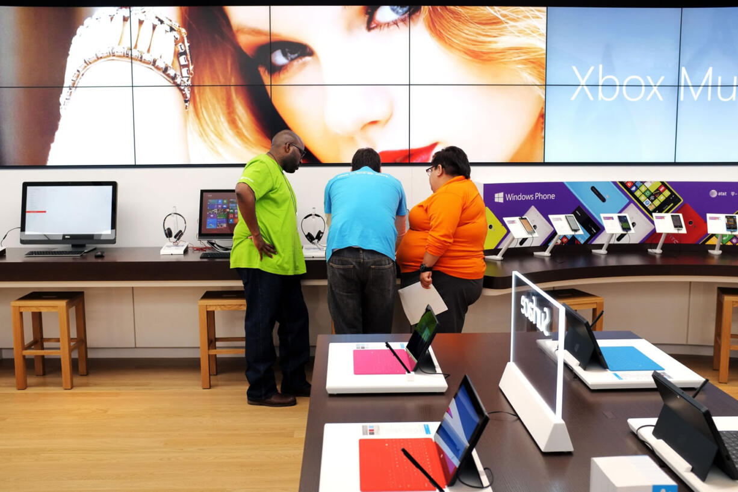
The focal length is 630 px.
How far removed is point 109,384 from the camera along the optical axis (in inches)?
159

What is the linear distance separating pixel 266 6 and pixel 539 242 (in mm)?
2543

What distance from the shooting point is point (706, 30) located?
455cm

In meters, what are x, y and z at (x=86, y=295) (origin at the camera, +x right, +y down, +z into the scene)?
(-2.00, 0.35, 4.44)

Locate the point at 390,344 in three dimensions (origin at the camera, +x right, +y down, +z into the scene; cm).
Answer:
(8, 36, 229)

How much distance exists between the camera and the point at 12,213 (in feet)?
14.6

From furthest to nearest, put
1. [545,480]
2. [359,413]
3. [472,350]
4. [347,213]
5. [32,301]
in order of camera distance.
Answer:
[32,301]
[347,213]
[472,350]
[359,413]
[545,480]

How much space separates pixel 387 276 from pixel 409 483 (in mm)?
2105

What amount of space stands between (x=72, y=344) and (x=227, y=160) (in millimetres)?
1600

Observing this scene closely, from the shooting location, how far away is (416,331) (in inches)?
83.4

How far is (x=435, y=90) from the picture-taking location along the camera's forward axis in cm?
450

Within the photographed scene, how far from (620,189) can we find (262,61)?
2729 mm

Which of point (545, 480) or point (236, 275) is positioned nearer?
point (545, 480)

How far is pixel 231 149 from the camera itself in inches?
174

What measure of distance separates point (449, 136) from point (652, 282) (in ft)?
5.83

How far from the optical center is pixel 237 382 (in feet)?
13.5

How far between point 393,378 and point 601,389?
62 cm

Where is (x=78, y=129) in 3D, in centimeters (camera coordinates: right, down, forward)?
(-204, -82, 440)

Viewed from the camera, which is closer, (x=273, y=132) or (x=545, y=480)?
(x=545, y=480)

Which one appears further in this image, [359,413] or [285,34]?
[285,34]

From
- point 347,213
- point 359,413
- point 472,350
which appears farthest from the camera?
point 347,213

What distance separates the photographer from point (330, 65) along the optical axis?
4.43m

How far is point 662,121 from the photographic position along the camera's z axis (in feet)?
15.2
